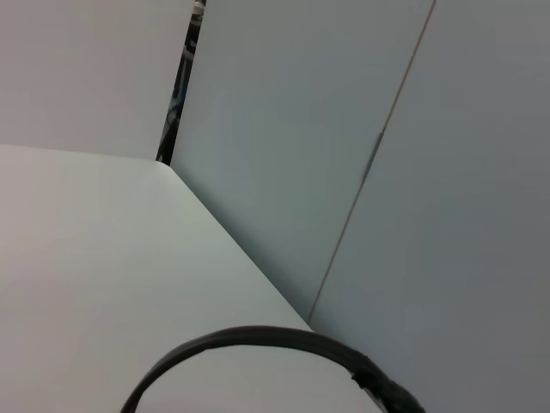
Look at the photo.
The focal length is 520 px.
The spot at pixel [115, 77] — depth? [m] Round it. 0.71 metres
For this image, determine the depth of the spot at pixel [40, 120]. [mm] 688 millimetres
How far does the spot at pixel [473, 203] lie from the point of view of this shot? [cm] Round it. 39 centimetres
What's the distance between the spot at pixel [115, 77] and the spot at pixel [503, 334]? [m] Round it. 0.57 metres
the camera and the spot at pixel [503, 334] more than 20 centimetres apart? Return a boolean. true
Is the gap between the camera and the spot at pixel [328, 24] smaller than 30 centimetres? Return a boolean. false
